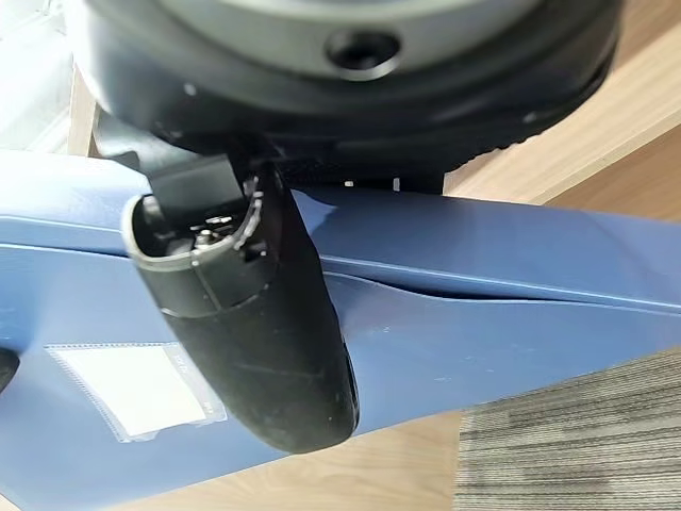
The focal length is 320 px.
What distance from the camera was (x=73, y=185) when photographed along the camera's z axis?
3.86 inches

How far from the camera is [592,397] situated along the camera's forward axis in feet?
1.919

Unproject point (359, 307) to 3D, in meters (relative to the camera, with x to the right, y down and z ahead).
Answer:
(0.005, 0.012, 0.093)

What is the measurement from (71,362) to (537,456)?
767mm

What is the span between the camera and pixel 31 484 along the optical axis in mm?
184

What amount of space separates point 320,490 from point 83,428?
0.444m

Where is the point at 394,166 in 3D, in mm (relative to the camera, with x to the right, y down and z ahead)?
(11, -21, 68)

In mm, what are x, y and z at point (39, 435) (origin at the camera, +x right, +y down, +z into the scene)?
(-152, 85, 159)

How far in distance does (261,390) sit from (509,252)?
2.83 inches

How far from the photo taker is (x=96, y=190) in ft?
0.320

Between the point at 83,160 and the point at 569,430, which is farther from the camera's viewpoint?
the point at 569,430

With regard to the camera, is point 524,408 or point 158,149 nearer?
point 158,149

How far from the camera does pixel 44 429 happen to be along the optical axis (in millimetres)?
157

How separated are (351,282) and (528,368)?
0.072 m

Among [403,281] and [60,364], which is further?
[60,364]

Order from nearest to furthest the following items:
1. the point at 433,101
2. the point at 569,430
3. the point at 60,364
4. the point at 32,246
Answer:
the point at 433,101, the point at 32,246, the point at 60,364, the point at 569,430

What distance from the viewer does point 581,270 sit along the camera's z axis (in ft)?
0.278

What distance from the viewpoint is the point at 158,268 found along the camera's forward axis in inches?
2.07

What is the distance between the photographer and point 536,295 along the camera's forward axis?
85 mm

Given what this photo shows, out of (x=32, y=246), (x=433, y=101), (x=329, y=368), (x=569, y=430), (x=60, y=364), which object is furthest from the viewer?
(x=569, y=430)

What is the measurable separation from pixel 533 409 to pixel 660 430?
0.199 metres

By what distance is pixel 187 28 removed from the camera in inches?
1.57

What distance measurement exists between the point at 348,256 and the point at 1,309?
0.423 feet
